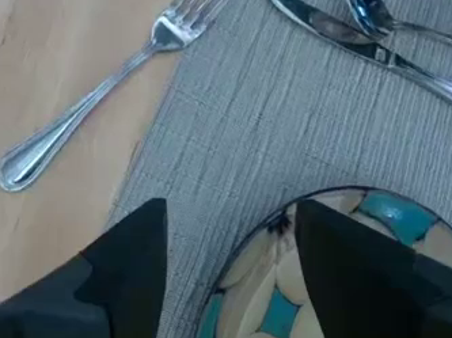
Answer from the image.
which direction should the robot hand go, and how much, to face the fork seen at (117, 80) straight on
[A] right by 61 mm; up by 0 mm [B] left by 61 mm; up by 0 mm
B
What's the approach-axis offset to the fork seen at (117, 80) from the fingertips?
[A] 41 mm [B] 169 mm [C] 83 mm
B
